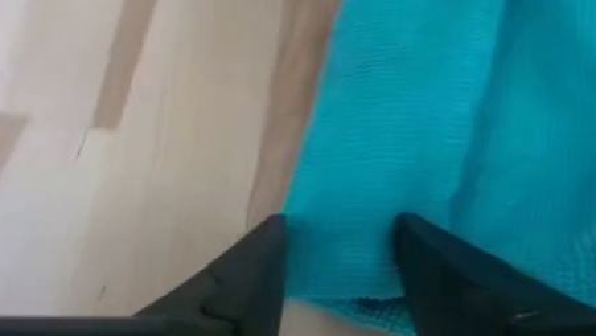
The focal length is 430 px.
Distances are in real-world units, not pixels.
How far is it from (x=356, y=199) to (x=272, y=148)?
0.101 feet

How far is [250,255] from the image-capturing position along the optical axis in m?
0.080

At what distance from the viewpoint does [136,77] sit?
137 millimetres

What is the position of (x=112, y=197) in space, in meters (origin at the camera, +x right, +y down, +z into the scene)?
(-0.053, 0.008, 0.124)

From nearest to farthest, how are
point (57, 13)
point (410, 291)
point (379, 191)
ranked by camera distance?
point (410, 291) < point (379, 191) < point (57, 13)

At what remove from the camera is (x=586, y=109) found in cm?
12.4

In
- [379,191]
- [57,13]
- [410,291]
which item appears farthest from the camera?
[57,13]

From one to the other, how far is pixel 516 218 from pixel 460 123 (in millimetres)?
30

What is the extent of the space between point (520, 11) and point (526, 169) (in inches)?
2.15

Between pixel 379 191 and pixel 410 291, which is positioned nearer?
pixel 410 291

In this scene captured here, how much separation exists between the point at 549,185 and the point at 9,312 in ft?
0.491

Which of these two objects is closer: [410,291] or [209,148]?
[410,291]

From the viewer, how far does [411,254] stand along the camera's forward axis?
9.3 centimetres

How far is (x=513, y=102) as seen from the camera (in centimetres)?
12.9

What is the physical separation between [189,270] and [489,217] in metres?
0.084

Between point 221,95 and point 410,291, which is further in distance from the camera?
point 221,95

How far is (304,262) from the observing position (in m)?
0.111

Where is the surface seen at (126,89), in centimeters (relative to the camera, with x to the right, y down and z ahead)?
(-5.5, -2.5, 13.6)

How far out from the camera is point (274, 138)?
131 millimetres

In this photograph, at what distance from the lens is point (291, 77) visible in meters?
0.138

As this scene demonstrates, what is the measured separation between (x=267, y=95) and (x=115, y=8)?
6.3cm

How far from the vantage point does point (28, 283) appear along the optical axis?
0.116 m

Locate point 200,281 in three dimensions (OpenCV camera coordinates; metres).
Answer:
(-0.016, 0.018, 0.070)
